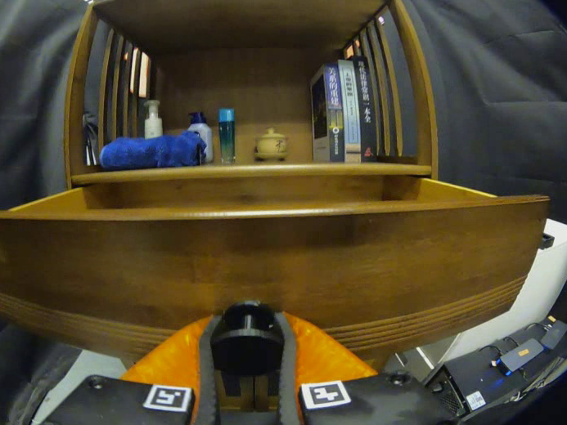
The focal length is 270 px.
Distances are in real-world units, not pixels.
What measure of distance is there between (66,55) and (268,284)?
159.6 cm

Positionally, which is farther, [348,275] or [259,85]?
[259,85]

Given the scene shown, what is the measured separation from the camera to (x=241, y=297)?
0.150 meters

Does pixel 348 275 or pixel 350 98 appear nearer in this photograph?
pixel 348 275

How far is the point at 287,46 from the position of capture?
61.8cm

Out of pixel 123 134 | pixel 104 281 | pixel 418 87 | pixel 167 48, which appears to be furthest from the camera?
pixel 167 48

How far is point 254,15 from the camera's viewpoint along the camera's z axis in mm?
430

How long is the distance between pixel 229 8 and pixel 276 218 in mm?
555

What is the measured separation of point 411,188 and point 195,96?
599 millimetres

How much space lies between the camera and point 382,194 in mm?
439

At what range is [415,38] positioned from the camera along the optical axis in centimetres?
31.4

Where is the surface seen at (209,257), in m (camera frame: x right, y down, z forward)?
(-0.041, 0.029, 0.143)

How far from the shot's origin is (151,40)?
47.4 centimetres

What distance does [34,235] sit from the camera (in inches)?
4.90

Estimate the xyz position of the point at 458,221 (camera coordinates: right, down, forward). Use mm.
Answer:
(121, 8, 156)

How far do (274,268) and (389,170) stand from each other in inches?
11.11

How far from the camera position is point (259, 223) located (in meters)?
0.142

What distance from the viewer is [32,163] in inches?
27.39

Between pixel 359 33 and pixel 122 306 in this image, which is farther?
pixel 359 33

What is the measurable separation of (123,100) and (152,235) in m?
0.530

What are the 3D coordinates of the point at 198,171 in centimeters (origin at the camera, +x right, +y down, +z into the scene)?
(-10.9, -6.2, 33.2)

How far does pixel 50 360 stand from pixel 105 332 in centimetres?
116.7

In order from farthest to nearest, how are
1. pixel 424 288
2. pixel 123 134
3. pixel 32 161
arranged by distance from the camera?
pixel 32 161
pixel 123 134
pixel 424 288
